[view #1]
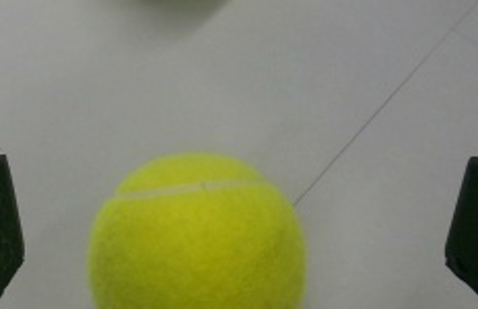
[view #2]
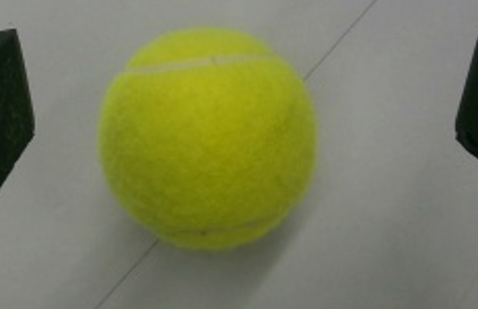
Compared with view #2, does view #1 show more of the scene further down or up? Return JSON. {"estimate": "up"}
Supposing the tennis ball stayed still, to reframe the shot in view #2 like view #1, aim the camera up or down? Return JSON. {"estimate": "up"}
